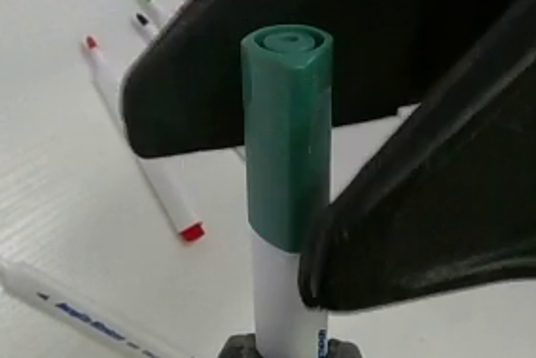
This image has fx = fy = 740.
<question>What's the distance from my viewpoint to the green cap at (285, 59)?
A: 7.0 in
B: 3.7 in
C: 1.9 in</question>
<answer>B</answer>
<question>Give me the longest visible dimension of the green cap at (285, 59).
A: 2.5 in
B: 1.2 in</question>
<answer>B</answer>
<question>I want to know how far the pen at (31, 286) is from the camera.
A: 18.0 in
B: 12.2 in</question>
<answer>B</answer>
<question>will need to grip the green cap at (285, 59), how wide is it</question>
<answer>0.5 in</answer>
